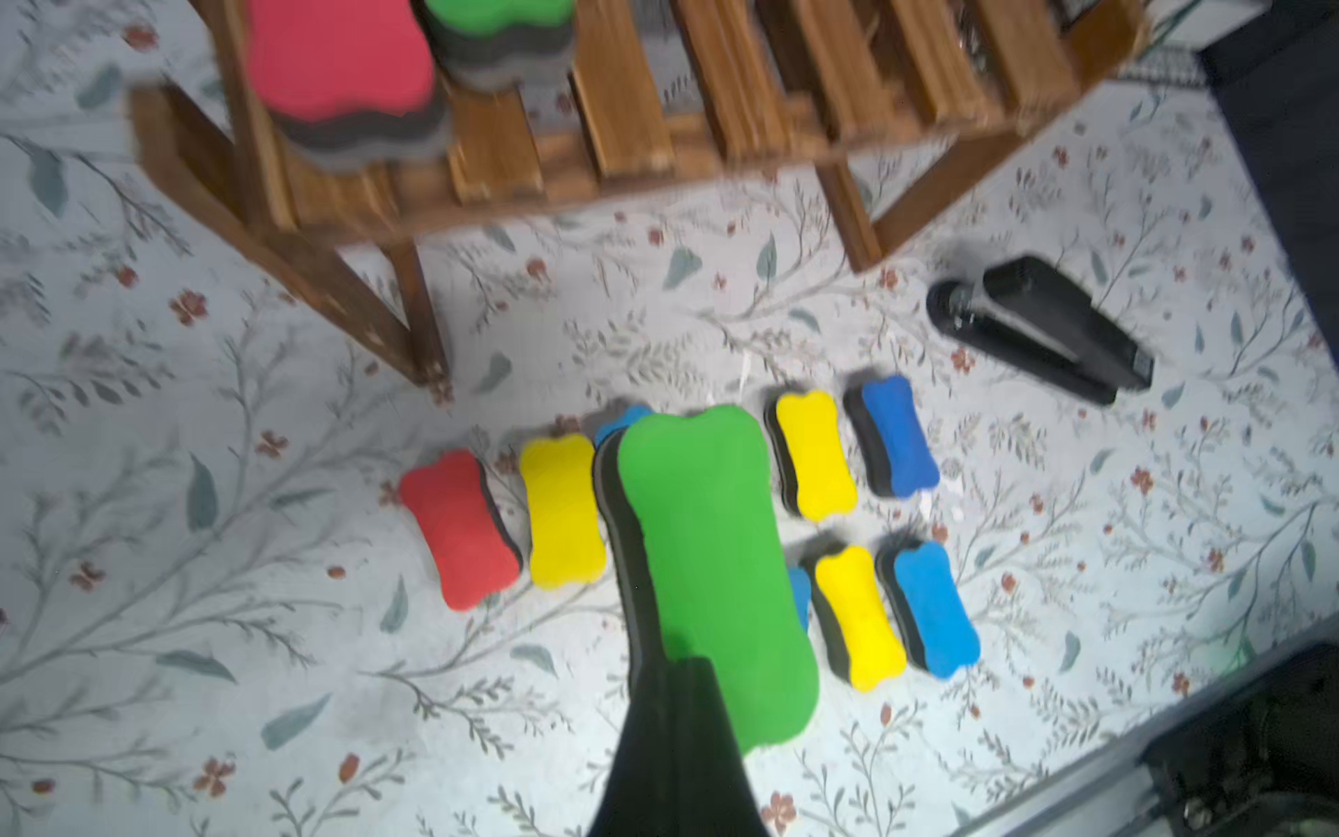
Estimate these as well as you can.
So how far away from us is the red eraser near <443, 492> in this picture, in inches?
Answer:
9.0
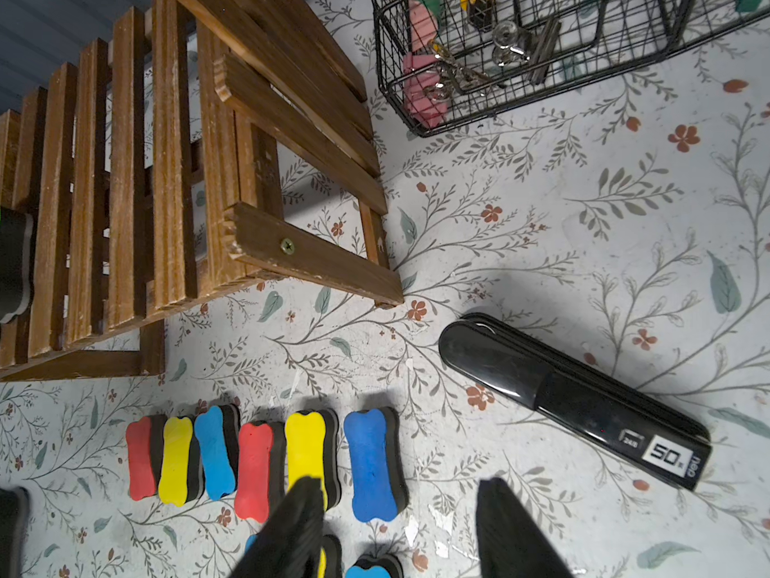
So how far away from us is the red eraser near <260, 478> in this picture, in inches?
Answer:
12.2
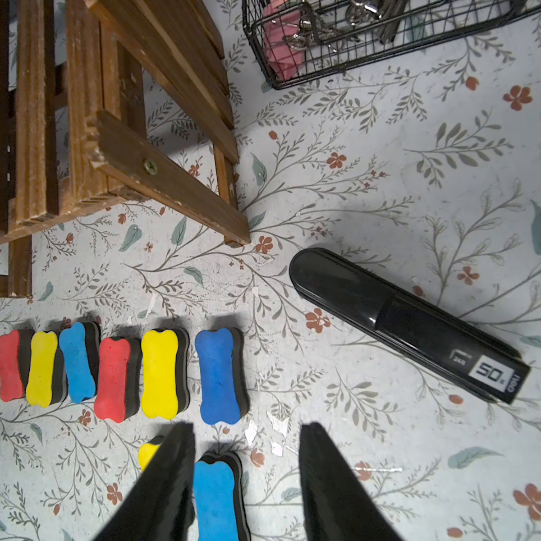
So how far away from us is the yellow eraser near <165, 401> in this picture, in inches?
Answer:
10.4
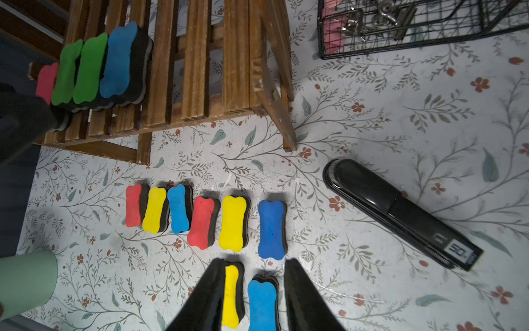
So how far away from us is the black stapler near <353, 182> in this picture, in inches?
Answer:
7.4
